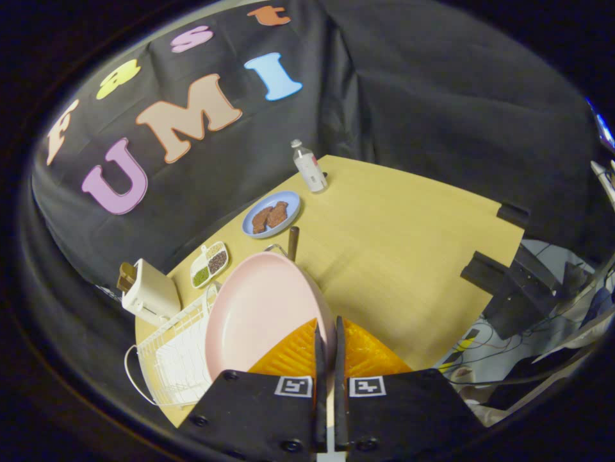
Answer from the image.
the depth at the dark handle seen at (x=293, y=243)?
0.271 m.

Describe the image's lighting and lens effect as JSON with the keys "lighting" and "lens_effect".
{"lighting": "tabletop well lit", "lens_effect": "fisheye distortion with dark corners"}

What's the z-distance of the pink plate seen at (x=258, y=308) from the camera?
0.223 m.

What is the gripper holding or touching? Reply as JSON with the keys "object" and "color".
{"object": "round, shallow dish or pan", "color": "pink"}

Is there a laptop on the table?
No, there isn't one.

What's the depth to the spot at pixel (x=372, y=267)?
0.358 m.

